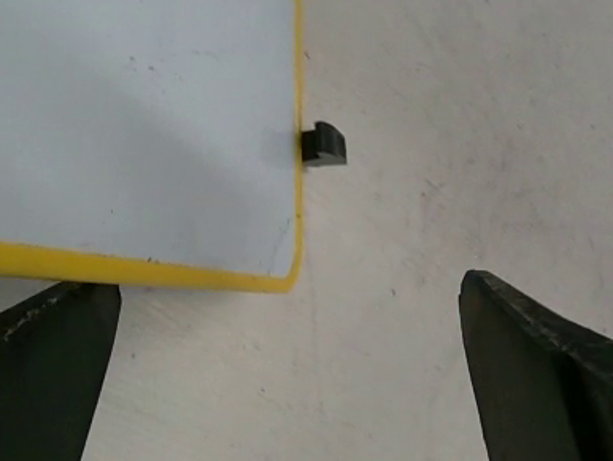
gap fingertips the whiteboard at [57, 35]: 0.074 m
